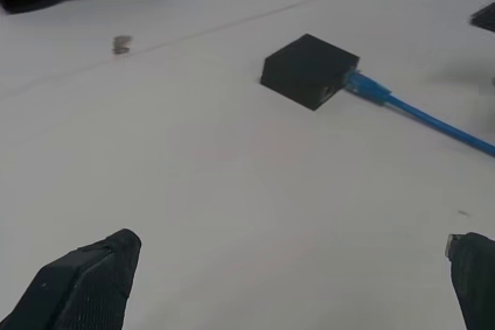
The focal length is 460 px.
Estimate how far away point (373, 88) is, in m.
0.298
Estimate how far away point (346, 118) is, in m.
0.286
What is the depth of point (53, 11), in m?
0.326
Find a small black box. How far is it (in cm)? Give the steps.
Position in the image: (307, 70)
Edges: (274, 53), (342, 87)
Size in the image = √((342 − 274)² + (87 − 53)²) = 76 px
Physical size ≈ 4.9 cm
Depth = focal length × physical size ÷ size in the image = 460 × 4.9 ÷ 76 = 29.7 cm
